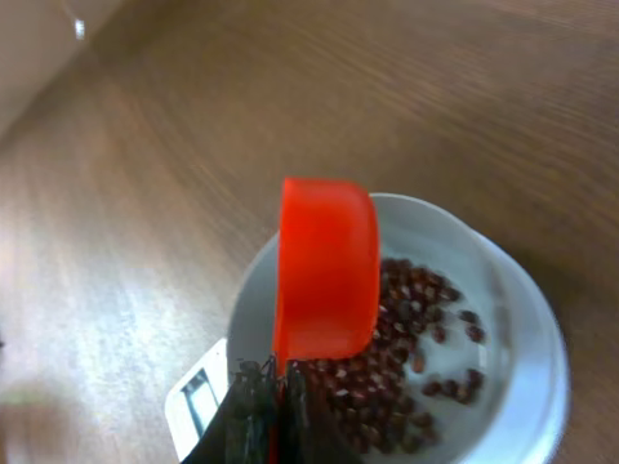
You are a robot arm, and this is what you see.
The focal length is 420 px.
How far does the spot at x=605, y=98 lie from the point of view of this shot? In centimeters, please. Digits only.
25.1
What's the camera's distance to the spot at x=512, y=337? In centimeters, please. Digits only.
17.7
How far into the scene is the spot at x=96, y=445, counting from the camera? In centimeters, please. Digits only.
31.3
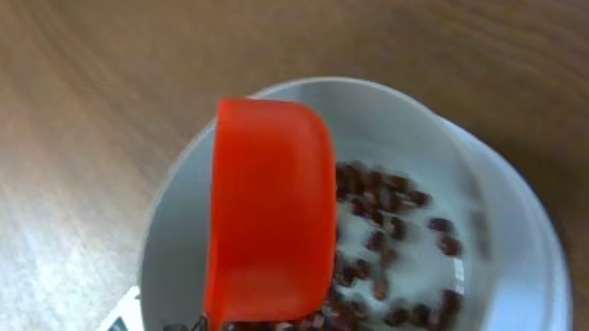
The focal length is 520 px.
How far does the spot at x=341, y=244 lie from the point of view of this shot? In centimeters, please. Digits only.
19.9
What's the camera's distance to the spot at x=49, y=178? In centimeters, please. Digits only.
37.0
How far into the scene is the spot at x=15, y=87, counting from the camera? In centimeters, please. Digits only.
44.4
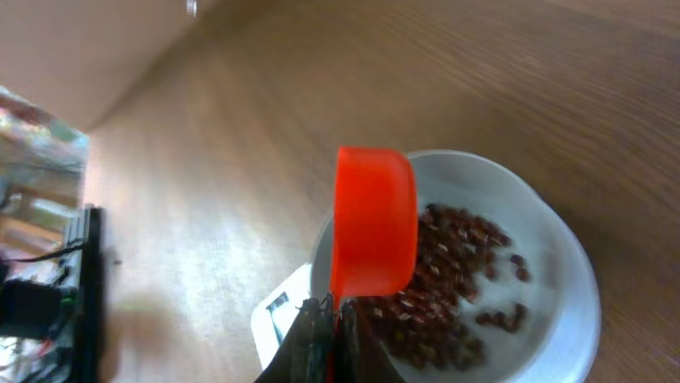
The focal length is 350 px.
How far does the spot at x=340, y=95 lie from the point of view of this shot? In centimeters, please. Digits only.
39.0
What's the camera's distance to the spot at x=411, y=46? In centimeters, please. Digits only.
36.7
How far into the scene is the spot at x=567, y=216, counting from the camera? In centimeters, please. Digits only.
21.6
